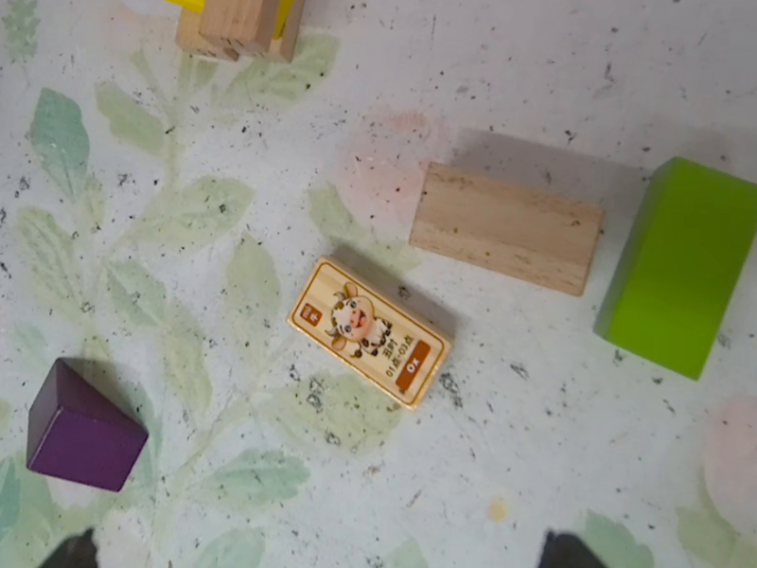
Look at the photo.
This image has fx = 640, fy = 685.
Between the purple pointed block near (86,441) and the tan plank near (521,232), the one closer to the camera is the tan plank.
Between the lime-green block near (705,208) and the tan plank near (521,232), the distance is 6 centimetres.
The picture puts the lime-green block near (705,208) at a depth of 20 centimetres.
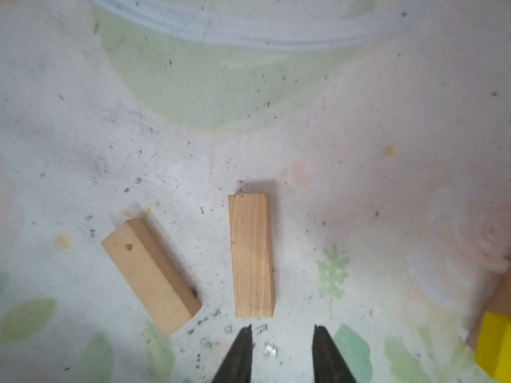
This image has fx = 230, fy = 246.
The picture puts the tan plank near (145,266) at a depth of 15 centimetres.
